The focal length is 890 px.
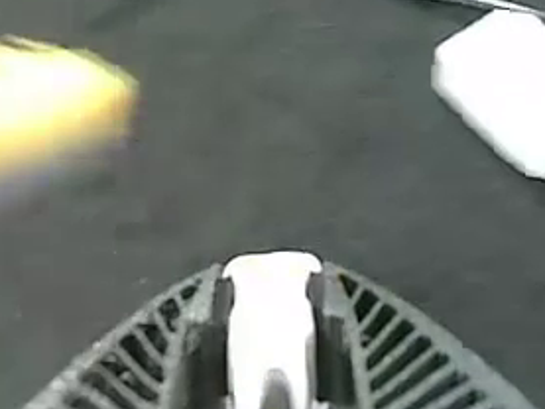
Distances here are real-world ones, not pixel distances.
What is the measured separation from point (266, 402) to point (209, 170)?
0.161m

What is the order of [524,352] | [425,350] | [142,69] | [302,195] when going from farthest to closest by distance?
[142,69], [302,195], [524,352], [425,350]

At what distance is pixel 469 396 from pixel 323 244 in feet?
0.524

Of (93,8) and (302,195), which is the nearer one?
(302,195)

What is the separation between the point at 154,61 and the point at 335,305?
196 mm

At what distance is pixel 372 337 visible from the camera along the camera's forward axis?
11.5 centimetres

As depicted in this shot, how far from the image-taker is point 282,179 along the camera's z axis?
10.68 inches

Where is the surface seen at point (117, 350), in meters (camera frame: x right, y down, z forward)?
(-0.018, 0.017, 0.110)

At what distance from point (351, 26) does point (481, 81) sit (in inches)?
2.12

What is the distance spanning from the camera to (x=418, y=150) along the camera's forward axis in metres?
0.270

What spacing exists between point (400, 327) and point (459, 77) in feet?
0.551

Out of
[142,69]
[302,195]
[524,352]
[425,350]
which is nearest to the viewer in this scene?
[425,350]

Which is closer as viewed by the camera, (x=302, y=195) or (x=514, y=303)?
(x=514, y=303)

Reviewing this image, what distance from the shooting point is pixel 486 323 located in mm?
241

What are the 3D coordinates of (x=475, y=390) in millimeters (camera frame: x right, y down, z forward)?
(22, 21, 99)

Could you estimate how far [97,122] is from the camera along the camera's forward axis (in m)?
0.114

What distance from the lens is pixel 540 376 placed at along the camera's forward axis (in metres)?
0.232

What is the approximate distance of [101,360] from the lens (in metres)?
0.108

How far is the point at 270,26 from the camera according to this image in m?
0.301

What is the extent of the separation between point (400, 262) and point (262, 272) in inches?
5.05

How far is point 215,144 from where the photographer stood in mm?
281

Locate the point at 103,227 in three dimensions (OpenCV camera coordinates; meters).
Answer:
(-0.051, 0.007, 0.272)

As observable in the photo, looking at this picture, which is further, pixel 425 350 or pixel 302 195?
pixel 302 195
